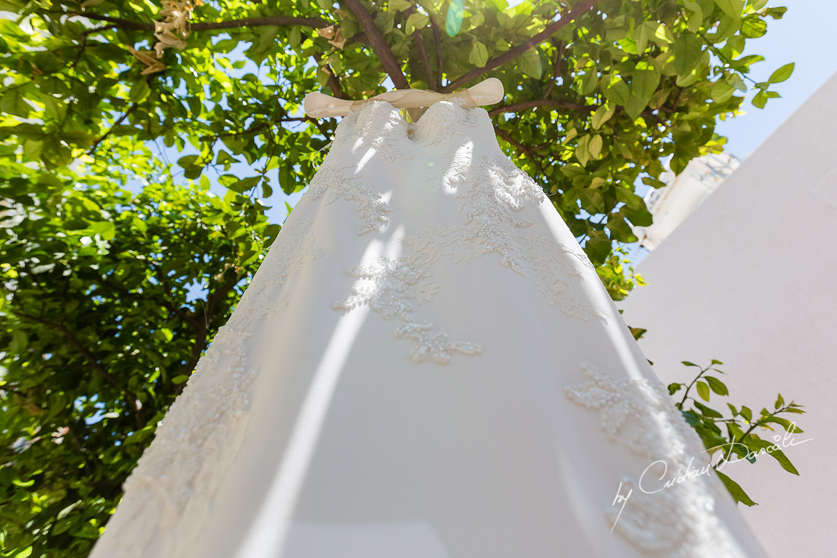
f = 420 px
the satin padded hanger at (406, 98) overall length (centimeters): 39.0
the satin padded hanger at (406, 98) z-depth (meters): 0.829
